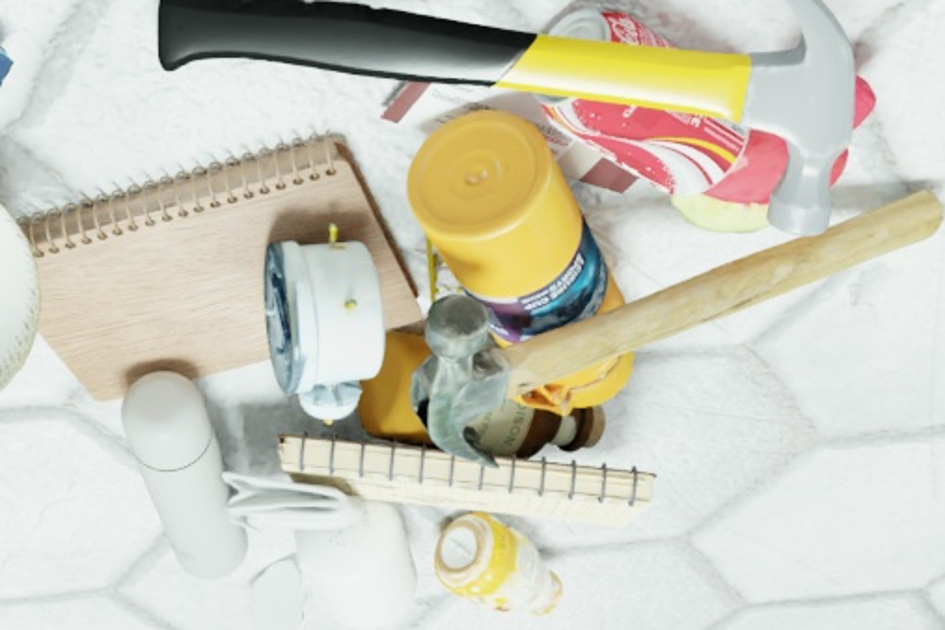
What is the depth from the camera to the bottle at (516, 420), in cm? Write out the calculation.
Edges: (383, 354), (598, 442)
True size across the line of sight ~ 14.4 cm
Size in pixels = sqrt((598 - 383)**2 + (442 - 354)**2) = 232 px
Focal length ~ 1710 px
Distance = focal length * true size / size in pixels = 1710 * 14.4 / 232 = 106.1 cm
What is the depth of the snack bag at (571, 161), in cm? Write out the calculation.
Edges: (384, 99), (635, 178)
True size across the line of sight ~ 13.8 cm
Size in pixels = sqrt((635 - 384)**2 + (178 - 99)**2) = 263 px
Distance = focal length * true size / size in pixels = 1710 * 13.8 / 263 = 89.7 cm
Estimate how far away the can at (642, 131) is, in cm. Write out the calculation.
Edges: (547, 30), (727, 174)
True size across the line of sight ~ 11.4 cm
Size in pixels = sqrt((727 - 547)**2 + (174 - 30)**2) = 231 px
Distance = focal length * true size / size in pixels = 1710 * 11.4 / 231 = 84.4 cm
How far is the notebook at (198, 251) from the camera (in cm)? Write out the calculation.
Edges: (39, 320), (390, 233)
True size across the line of sight ~ 20.5 cm
Size in pixels = sqrt((390 - 39)**2 + (320 - 233)**2) = 362 px
Distance = focal length * true size / size in pixels = 1710 * 20.5 / 362 = 96.8 cm
